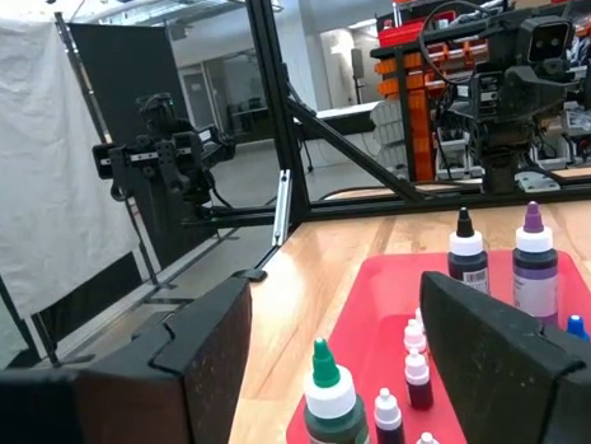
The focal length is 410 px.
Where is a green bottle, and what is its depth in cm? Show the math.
Pixel: (334, 410)
Edge pixels: (305, 392), (355, 390)
Apparent size = √((355 - 305)² + (392 - 390)²) = 50 px
Physical size ≈ 2.9 cm
Depth = focal length × physical size / apparent size = 410 × 2.9 / 50 = 23.8 cm
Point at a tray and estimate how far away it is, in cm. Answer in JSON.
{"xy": [385, 293], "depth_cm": 43.5}
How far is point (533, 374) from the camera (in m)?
0.064
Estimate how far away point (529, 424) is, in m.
0.065
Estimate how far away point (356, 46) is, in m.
3.530
